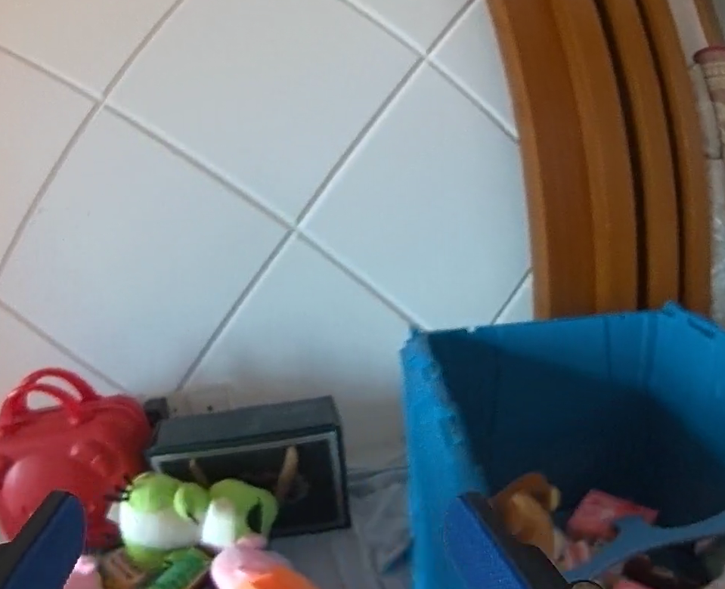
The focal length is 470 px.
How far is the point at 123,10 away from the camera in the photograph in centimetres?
66.4

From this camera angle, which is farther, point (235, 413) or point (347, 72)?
point (347, 72)

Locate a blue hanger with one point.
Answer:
(668, 537)

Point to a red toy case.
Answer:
(56, 451)

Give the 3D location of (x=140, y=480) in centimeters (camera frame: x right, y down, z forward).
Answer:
(-26.8, 22.7, 49.1)

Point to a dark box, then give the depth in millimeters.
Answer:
(260, 451), 588 millimeters

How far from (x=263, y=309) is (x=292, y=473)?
0.316 m

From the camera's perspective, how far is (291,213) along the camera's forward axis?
0.794 metres

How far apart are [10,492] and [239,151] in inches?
26.34

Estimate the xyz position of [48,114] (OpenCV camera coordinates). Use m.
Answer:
(-0.541, -0.354, 0.661)

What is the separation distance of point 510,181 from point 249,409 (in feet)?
2.118

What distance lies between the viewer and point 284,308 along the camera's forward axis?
81.6 centimetres

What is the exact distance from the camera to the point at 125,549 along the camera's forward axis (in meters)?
0.533

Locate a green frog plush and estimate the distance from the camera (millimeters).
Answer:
[169,511], 490 millimeters

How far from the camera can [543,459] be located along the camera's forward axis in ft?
1.960

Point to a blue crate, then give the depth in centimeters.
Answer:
(615, 405), 59.0 centimeters

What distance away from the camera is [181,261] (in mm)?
762

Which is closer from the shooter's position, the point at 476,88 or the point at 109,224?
the point at 109,224

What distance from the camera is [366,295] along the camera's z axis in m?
0.846

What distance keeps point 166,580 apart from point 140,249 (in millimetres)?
545

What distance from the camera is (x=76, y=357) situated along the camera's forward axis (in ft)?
2.426

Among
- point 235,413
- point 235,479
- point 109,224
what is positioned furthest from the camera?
point 109,224
